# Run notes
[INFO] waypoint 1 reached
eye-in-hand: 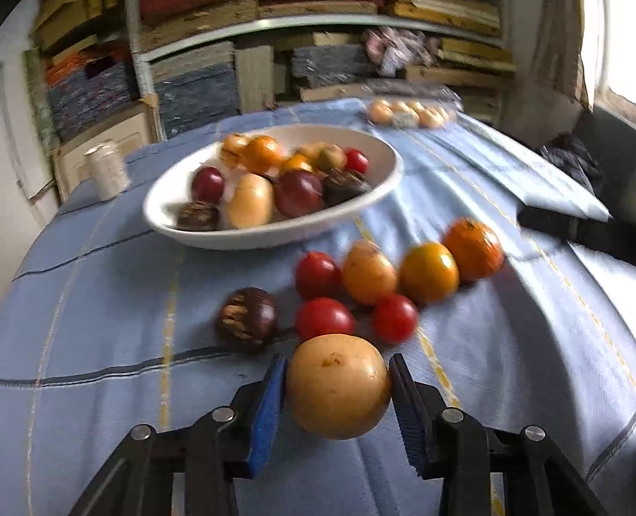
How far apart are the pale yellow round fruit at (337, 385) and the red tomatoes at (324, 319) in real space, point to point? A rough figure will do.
It comes to 0.05 metres.

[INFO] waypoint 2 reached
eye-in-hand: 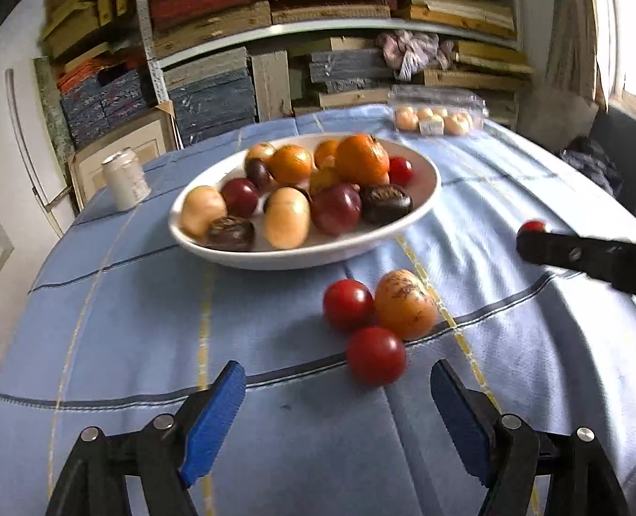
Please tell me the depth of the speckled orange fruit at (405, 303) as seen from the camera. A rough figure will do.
Depth: 0.14 metres.

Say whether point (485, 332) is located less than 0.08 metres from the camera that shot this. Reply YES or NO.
NO

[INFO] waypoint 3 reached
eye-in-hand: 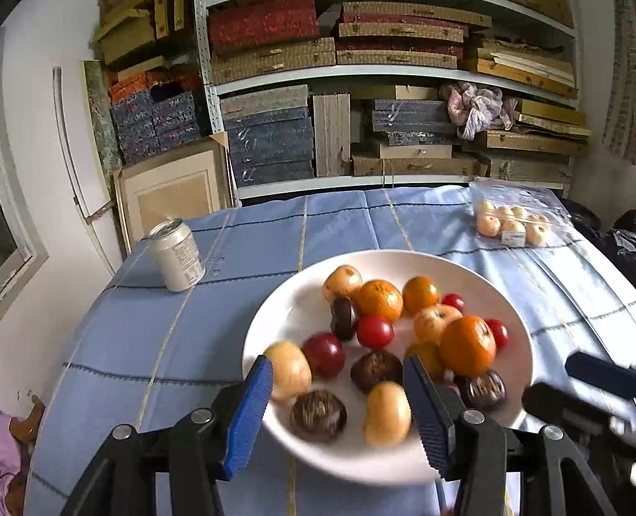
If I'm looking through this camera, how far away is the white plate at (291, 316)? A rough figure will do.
It's roughly 0.28 metres from the lens.

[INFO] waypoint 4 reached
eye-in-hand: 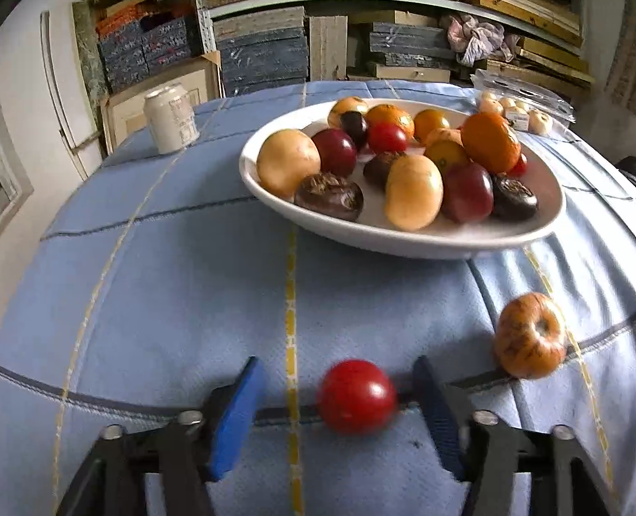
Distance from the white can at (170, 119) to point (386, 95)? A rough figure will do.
roughly 0.34 metres

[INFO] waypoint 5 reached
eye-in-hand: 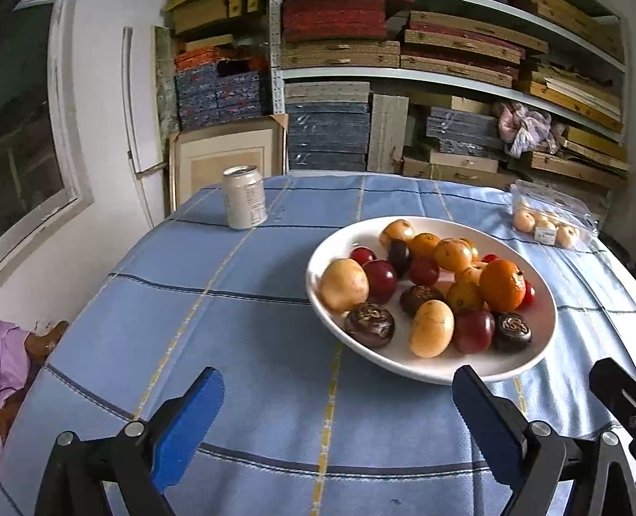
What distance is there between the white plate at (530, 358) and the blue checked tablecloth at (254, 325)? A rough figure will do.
approx 0.25 metres

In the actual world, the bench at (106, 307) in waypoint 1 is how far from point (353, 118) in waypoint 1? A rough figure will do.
I'd say 0.49 metres.

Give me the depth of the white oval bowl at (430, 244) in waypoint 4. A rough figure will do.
Around 0.12 metres.

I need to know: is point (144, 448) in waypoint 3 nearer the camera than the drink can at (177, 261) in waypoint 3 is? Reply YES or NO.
YES

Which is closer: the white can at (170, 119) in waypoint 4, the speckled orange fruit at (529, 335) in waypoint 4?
The speckled orange fruit.

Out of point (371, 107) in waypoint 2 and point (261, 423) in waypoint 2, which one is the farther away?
Point (371, 107) in waypoint 2 is the farther one.

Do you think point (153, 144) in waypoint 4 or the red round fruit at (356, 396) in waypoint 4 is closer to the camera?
The nearer one is the red round fruit at (356, 396) in waypoint 4.

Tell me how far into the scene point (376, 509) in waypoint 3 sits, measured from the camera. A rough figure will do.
I'd say 0.14 metres.

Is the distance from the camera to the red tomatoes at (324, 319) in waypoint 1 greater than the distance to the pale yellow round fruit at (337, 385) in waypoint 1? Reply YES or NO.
YES

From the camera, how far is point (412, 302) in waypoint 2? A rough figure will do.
0.14 metres from the camera.

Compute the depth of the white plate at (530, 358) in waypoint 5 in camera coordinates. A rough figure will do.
The camera is 0.17 metres from the white plate at (530, 358) in waypoint 5.

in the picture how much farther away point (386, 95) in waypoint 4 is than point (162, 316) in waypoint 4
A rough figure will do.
Something like 0.27 metres.

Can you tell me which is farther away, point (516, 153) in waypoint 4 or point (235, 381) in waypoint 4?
Point (516, 153) in waypoint 4 is further away.

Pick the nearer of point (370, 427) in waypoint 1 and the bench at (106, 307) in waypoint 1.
It looks like point (370, 427) in waypoint 1 is nearer.

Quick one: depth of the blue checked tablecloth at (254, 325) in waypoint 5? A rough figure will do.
Looks like 0.26 metres.

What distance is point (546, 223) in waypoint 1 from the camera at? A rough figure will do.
I'd say 0.10 metres.

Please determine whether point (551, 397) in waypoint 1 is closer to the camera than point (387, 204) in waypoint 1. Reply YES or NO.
YES

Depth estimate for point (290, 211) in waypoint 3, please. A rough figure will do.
The depth is 0.53 metres.

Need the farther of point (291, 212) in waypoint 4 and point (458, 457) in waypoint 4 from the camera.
Point (291, 212) in waypoint 4 sits farther back.

